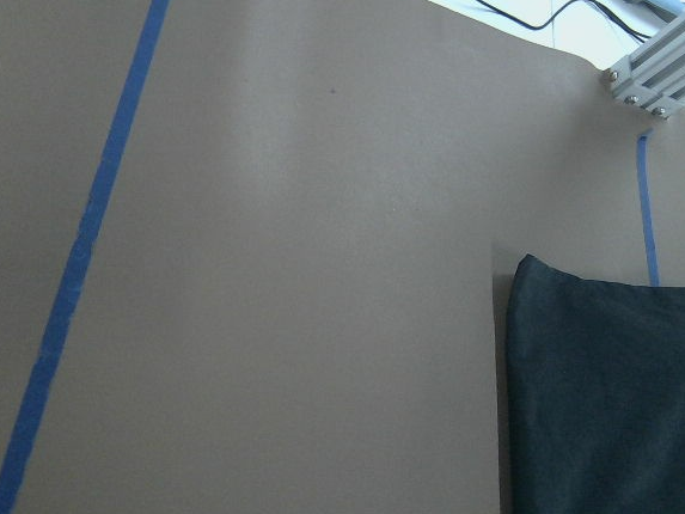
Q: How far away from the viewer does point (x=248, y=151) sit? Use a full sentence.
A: Point (x=248, y=151) appears at a camera distance of 34.0 centimetres.
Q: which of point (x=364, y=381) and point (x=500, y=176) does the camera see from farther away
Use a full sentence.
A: When point (x=364, y=381) and point (x=500, y=176) are compared by camera distance, the farther is point (x=500, y=176).
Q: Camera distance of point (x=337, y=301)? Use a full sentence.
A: In this image, the depth of point (x=337, y=301) is roughly 32.9 centimetres.
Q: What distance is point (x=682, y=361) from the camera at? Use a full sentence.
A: The z-distance from the camera to point (x=682, y=361) is 40.0 centimetres.
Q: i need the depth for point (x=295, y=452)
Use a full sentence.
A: Measured from the camera, point (x=295, y=452) is 29.3 centimetres away.
